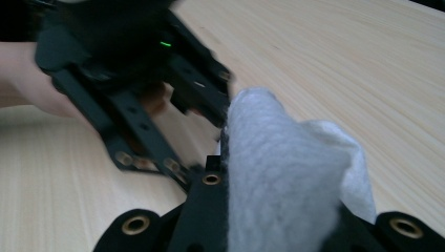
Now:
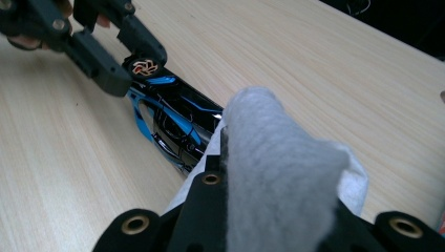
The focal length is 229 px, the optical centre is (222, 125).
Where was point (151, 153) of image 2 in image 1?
hidden
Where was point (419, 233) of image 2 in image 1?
on the gripper
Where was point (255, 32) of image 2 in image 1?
[355, 61]
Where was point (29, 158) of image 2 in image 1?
hidden
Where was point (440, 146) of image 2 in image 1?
out of view
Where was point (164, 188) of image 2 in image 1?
out of view
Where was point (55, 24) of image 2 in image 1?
moved
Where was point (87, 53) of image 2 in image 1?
moved
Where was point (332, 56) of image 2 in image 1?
out of view
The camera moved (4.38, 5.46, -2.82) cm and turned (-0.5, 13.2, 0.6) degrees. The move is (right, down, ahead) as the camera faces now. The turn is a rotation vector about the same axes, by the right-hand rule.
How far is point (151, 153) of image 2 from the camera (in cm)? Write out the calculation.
In image 1: hidden, so can't triangulate
Estimated depth ≈ 18.5 cm
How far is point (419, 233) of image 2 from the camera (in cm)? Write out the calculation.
In image 1: it moves with the camera, so can't triangulate
Estimated depth ≈ 5.6 cm
